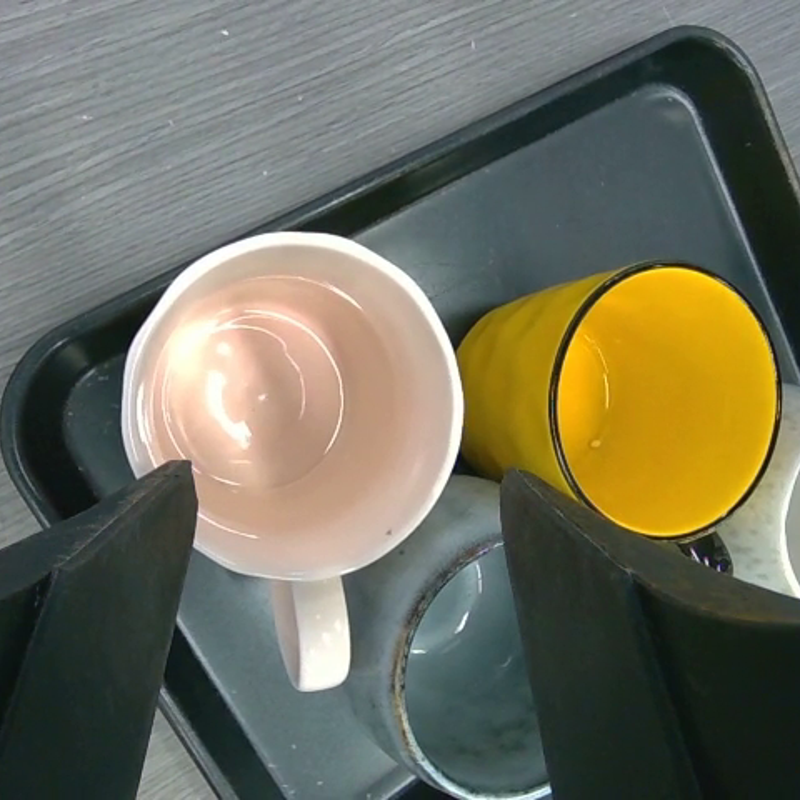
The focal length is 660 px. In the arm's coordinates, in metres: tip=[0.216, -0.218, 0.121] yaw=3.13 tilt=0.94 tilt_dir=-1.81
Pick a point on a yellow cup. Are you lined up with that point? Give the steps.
Yellow cup: pixel (624, 384)
Where the gripper would land if lowered vertically: (268, 453)
Offset right in the image: about 0.144 m
Offset up in the image: about 0.028 m
Image right, in the arm's axes = (cos(yaw), sin(yaw)) = (cos(3.13), sin(3.13)) = (-1.000, 0.012)
Image up, in the arm's axes = (-sin(yaw), cos(yaw)) = (-0.012, -1.000)
Move = offset right * image right + offset up * image up = 0.144 * (-1.000, 0.012) + 0.028 * (-0.012, -1.000) = (-0.144, -0.026) m
Target = tip + move = (0.216, -0.218) + (-0.144, -0.026) = (0.072, -0.244) m
Distance to move = sqrt((-0.144)^2 + (-0.026)^2) = 0.146 m
Lined up (within 0.02 m)? 0.146 >= 0.02, so no
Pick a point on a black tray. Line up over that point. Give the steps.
Black tray: pixel (652, 157)
Where the gripper would land if lowered vertically: (268, 453)
Offset right in the image: about 0.174 m
Offset up in the image: about 0.134 m
Image right, in the arm's axes = (cos(yaw), sin(yaw)) = (cos(3.13), sin(3.13)) = (-1.000, 0.012)
Image up, in the arm's axes = (-sin(yaw), cos(yaw)) = (-0.012, -1.000)
Move = offset right * image right + offset up * image up = 0.174 * (-1.000, 0.012) + 0.134 * (-0.012, -1.000) = (-0.176, -0.132) m
Target = tip + move = (0.216, -0.218) + (-0.176, -0.132) = (0.040, -0.350) m
Distance to move = sqrt((-0.176)^2 + (-0.132)^2) = 0.220 m
Lined up to begin with (within 0.02 m)? 0.220 >= 0.02, so no
